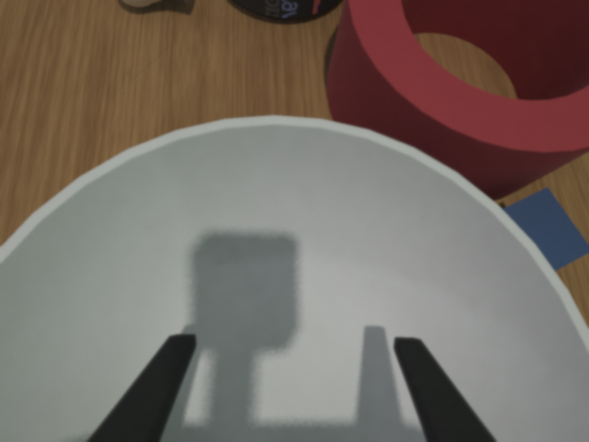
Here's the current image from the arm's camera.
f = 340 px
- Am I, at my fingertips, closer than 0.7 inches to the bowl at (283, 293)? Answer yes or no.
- No.
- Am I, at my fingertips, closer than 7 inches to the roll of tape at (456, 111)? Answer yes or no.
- Yes.
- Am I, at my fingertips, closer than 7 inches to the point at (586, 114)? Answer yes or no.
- Yes.
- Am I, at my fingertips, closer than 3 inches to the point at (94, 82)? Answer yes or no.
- No.
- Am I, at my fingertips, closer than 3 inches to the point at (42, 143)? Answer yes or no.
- No.
